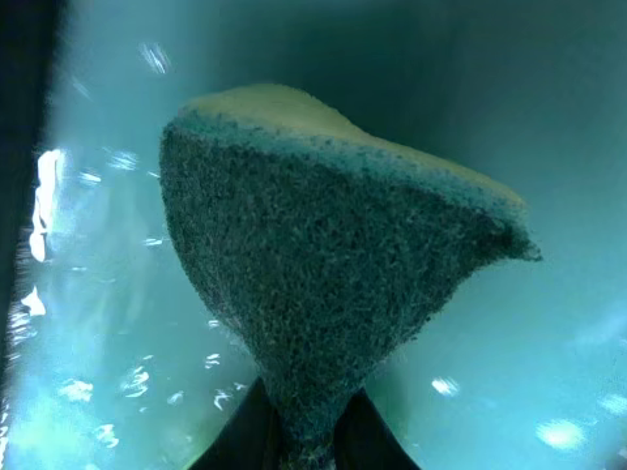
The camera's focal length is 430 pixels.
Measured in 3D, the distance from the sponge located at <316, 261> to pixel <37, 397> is 11.6 centimeters.
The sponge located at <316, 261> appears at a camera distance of 6.4 centimeters.
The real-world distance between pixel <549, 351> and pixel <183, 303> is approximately 9.8 centimeters.
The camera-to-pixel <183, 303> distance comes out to 11.4 centimeters.
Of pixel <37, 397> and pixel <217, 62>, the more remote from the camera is pixel <37, 397>.
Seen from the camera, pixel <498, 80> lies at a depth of 9.2 centimeters.
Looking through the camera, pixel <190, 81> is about 9.6 centimeters away.
